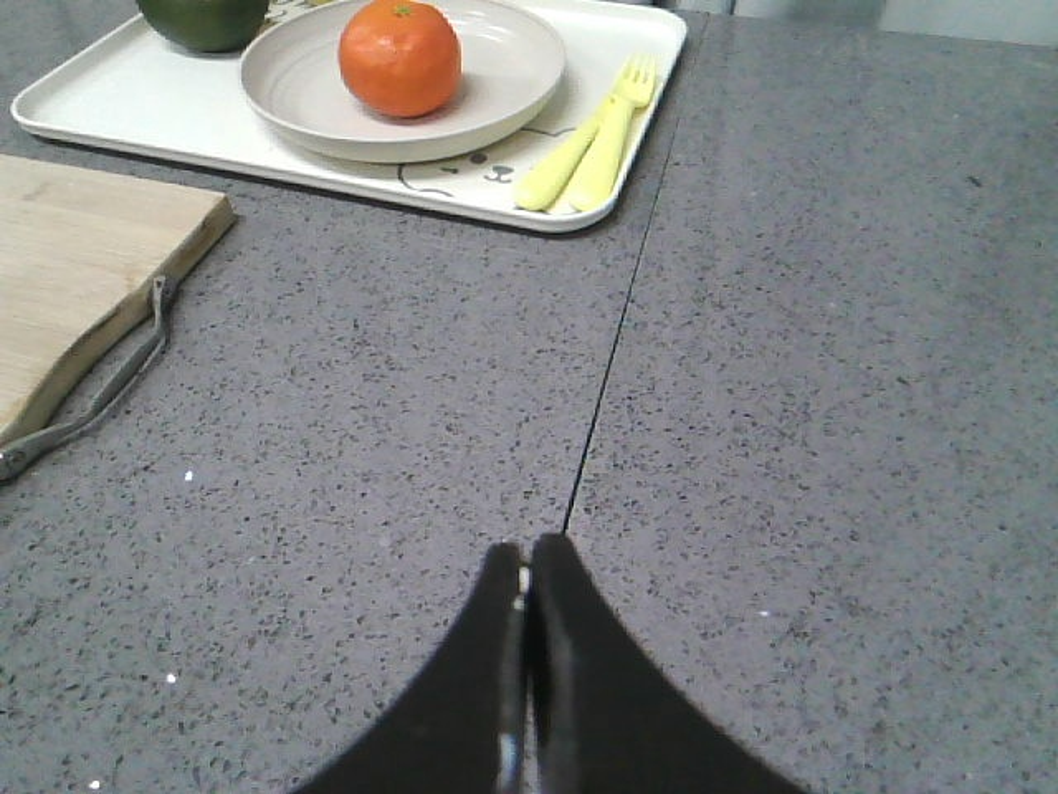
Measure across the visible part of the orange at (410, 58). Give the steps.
Actual size ≈ 6.9 cm
Endpoints: (339, 58), (460, 58)
Size in the image = 460 − 339 = 121 px
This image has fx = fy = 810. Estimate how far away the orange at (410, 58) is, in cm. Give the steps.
Distance = focal length × actual size / size in the image = 810 × 6.9 / 121 = 46.2 cm
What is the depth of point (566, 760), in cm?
6.6
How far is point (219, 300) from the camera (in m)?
0.393
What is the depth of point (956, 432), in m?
0.334
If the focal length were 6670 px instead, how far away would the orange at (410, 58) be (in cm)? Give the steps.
Distance = focal length × actual size / size in the image = 6670 × 6.9 / 121 = 380.4 cm
